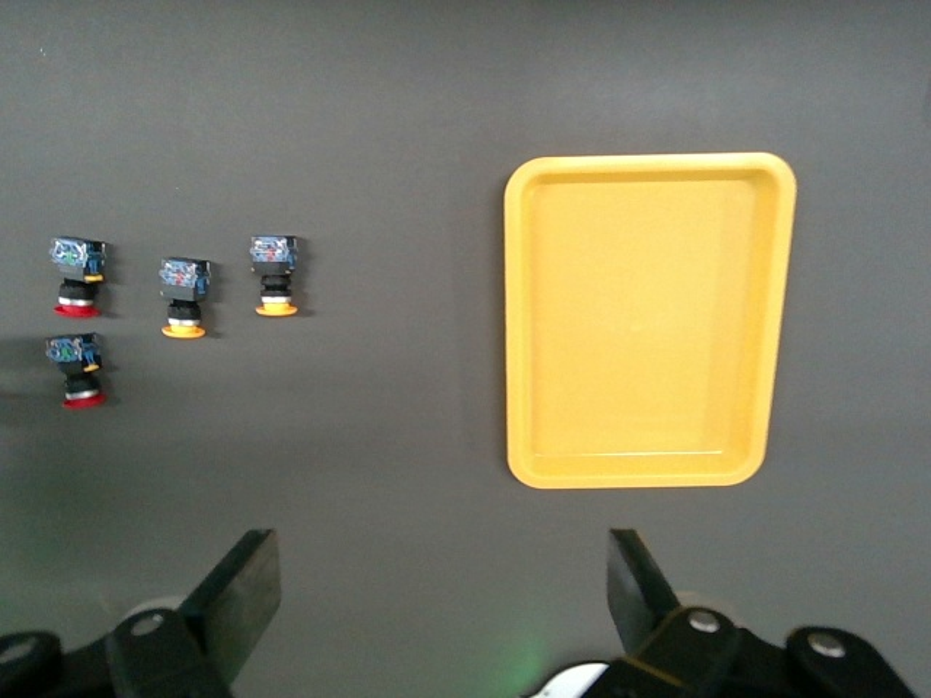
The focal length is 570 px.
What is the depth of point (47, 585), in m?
0.690
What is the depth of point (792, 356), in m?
0.579
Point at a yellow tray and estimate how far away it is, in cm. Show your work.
Position in the image: (648, 261)
Opposite edges: (649, 156), (653, 484)
Apparent size = sqrt((653 - 649)^2 + (484 - 156)^2) = 328 px
Actual size ≈ 33.1 cm
Distance = focal length * actual size / apparent size = 570 * 33.1 / 328 = 57.5 cm
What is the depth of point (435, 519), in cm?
64.6
